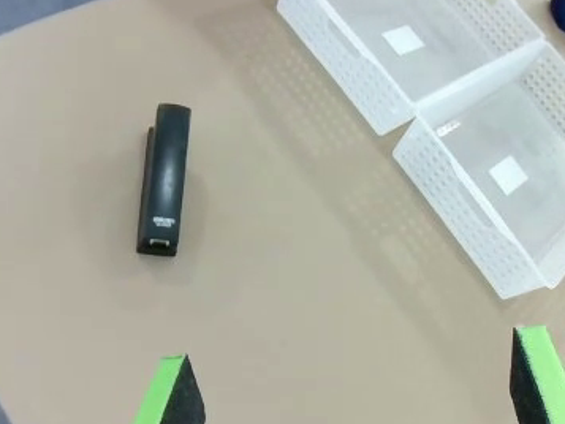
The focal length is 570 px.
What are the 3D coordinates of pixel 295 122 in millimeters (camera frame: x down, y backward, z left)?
(-89, -564, -12)

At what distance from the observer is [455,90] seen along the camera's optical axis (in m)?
0.559

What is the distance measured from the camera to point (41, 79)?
491 millimetres

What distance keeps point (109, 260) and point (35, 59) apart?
0.698 feet

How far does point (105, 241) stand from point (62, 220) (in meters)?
0.039

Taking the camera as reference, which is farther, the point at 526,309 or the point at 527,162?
the point at 527,162

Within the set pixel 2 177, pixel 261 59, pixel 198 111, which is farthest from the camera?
pixel 261 59

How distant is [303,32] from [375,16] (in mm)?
125

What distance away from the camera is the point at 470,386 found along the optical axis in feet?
1.647

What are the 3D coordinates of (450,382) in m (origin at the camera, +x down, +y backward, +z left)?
(0.157, -0.497, -0.153)

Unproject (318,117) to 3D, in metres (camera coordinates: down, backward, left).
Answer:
(-0.096, -0.577, -0.037)

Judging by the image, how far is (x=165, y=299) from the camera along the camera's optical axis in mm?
447

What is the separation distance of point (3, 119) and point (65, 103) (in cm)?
5.9

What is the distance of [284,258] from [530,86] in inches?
17.29

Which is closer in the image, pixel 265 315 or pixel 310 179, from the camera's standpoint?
pixel 265 315

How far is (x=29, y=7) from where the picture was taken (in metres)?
1.604

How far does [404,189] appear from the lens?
57.5 cm

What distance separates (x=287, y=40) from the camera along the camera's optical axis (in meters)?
0.609

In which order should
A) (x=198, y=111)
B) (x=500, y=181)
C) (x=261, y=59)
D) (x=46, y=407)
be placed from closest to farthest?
(x=46, y=407)
(x=198, y=111)
(x=261, y=59)
(x=500, y=181)

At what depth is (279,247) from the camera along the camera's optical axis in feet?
1.642

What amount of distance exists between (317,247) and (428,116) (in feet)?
0.589

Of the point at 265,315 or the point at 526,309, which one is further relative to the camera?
the point at 526,309

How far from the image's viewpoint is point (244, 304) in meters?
0.468
